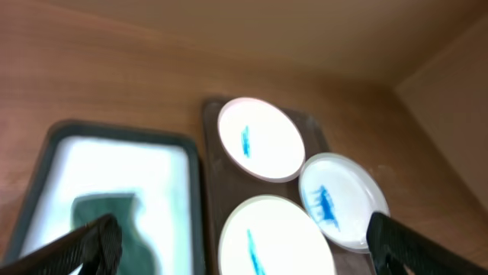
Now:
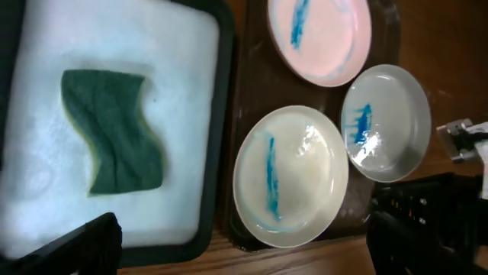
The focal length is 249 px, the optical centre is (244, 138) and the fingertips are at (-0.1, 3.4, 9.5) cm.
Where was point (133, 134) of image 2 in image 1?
[126, 240]
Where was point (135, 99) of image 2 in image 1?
[127, 212]
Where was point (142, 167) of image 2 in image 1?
[136, 267]
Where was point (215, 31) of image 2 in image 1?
[184, 156]
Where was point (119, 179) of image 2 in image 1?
out of view
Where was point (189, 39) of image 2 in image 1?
[166, 165]
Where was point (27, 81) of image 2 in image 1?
[44, 213]
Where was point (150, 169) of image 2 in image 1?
[143, 267]
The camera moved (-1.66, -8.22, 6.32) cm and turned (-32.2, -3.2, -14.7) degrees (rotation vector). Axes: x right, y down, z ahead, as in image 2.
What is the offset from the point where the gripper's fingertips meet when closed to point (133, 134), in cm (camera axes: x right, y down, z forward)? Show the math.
In image 1: (126, 240)
Lens distortion: small
With the camera's turn undone = (126, 240) rotated by (32.2, 3.2, 14.7) degrees = (143, 66)
Disparity in y = 66 - 134 = -68 px
Pixels from centre = 66 - 138 = -72 px
Depth = (focal length * move down - pixels from centre * move ahead) / disparity = (249 * (-8.22) - (-72) * 6.32) / (-68) = (-2046.78 - (-455.04)) / (-68) = -1591.74 / (-68) = 23.4 cm
Right of the camera = (x - centre x) * depth / focal length = (133 - 244) * 23.4 / 249 = -10.4 cm
Down from the camera = (y - centre y) * depth / focal length = (134 - 138) * 23.4 / 249 = -0.4 cm
From the fingertips = (right, down, depth) - fingertips = (-10.4, -0.4, 23.4) - (-0.1, 3.4, 9.5) = (-10.3, -3.8, 13.9) cm
Would closing now pinch that exact spot? no
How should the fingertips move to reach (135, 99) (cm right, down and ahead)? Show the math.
In image 1: (127, 212)
Lens distortion: small
With the camera's turn undone = (127, 212) rotated by (32.2, 3.2, 14.7) degrees = (144, 39)
Disparity in y = 39 - 99 = -60 px
Pixels from centre = 39 - 138 = -99 px
Depth = (focal length * move down - pixels from centre * move ahead) / disparity = (249 * (-8.22) - (-99) * 6.32) / (-60) = (-2046.78 - (-625.68)) / (-60) = -1421.1 / (-60) = 23.7 cm
Right of the camera = (x - centre x) * depth / focal length = (135 - 244) * 23.7 / 249 = -10.4 cm
Down from the camera = (y - centre y) * depth / focal length = (99 - 138) * 23.7 / 249 = -3.7 cm
From the fingertips = (right, down, depth) - fingertips = (-10.4, -3.7, 23.7) - (-0.1, 3.4, 9.5) = (-10.3, -7.1, 14.2) cm
Would closing now pinch that exact spot? no
